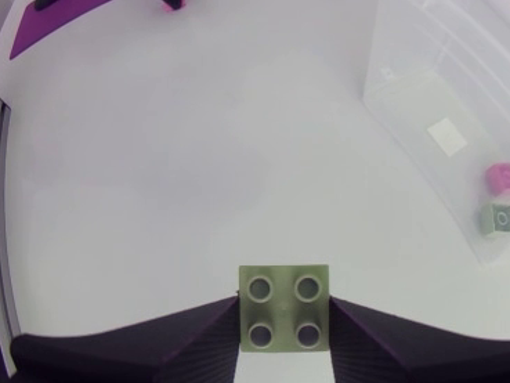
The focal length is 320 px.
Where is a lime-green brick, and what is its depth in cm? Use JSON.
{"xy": [284, 310], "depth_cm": 10.1}
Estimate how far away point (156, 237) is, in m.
0.269
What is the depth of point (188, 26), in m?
0.354
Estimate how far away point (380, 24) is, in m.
0.215
